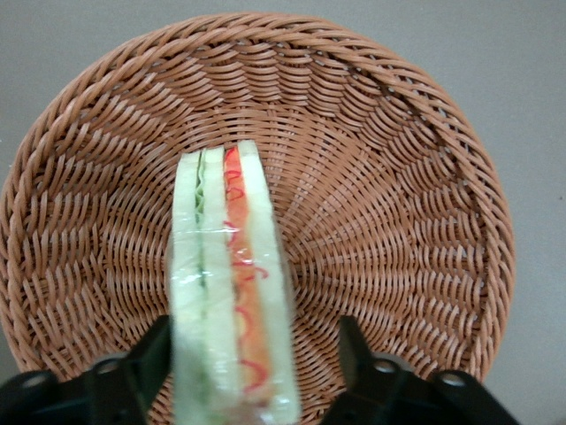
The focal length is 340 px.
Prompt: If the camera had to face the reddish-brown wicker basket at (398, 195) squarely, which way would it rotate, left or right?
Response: Right.

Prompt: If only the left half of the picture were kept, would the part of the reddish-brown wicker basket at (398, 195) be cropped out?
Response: Yes.

